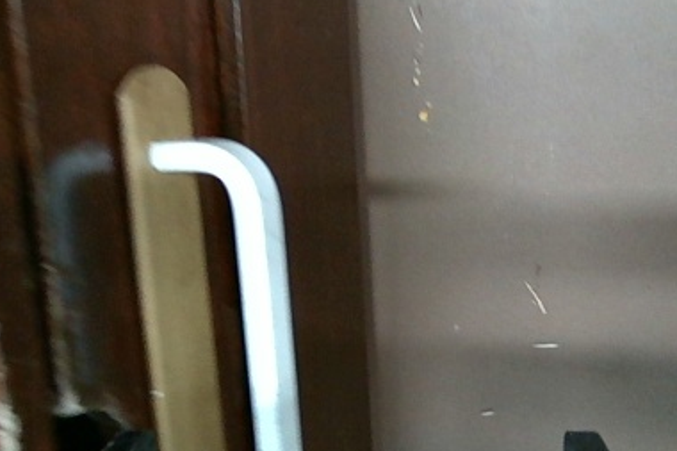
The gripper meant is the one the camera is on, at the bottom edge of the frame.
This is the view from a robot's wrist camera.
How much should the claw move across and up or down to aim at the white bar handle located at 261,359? Left 1.1 inches, then up 0.5 inches
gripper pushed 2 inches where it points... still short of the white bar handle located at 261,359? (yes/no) No
